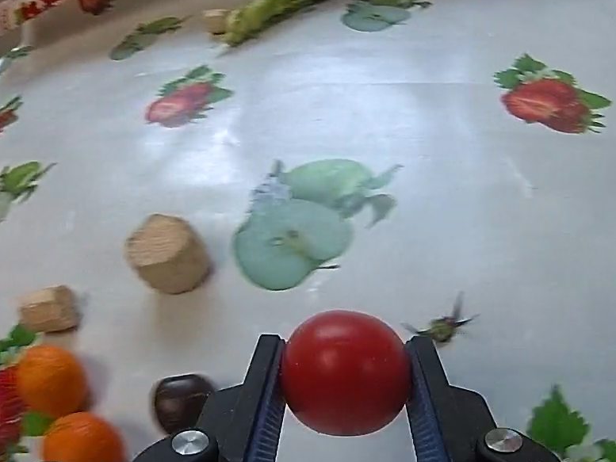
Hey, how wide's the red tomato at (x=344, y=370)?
1.1 in
